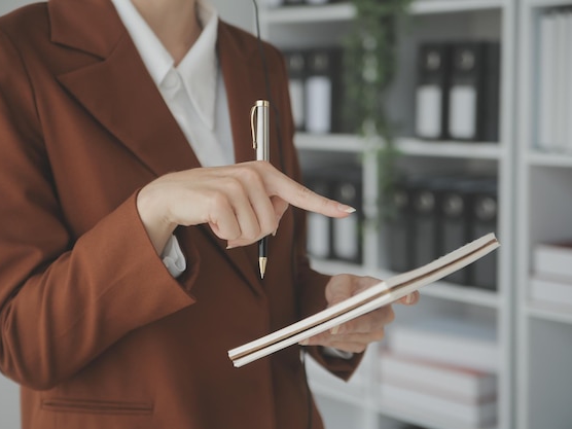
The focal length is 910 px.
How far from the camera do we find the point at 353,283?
1.24 m

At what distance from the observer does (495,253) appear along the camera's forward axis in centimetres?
265

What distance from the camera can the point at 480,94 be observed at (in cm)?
265

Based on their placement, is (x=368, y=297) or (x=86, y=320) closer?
(x=368, y=297)

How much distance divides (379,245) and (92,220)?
77.4 inches

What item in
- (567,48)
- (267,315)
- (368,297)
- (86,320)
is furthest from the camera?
(567,48)

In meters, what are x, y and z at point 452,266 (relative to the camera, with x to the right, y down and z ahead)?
(0.16, 0.05, 0.87)

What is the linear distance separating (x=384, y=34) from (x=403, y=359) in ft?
3.38

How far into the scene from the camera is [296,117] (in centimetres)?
318

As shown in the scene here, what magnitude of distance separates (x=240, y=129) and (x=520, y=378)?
162 cm

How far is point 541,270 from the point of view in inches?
99.5

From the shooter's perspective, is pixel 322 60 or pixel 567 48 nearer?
pixel 567 48

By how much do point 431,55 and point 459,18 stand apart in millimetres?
402

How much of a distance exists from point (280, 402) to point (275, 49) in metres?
0.56

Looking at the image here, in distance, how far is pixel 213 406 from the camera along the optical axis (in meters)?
1.16

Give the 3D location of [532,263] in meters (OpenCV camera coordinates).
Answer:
(0.69, 0.14, 2.55)

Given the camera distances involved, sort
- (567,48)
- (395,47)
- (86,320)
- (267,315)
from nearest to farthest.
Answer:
1. (86,320)
2. (267,315)
3. (567,48)
4. (395,47)

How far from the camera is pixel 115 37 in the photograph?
3.82ft

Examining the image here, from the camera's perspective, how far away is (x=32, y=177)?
1.03 metres

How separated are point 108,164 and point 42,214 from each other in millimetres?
110

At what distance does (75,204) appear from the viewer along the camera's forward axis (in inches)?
42.6

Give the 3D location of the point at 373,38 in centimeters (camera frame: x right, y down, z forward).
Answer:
(27, -54, 282)
